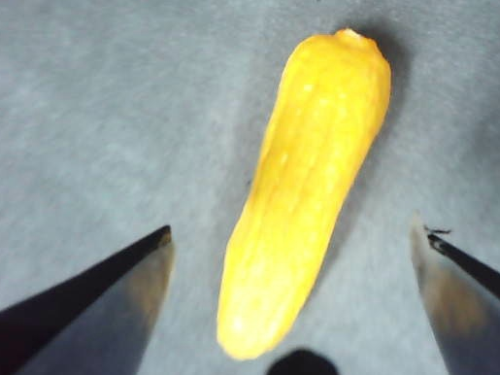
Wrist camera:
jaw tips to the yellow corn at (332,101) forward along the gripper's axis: 1.4 in
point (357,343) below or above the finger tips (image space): Below
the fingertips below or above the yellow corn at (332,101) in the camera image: Below
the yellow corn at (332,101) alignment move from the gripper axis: Right: 0.5 in / up: 1.3 in
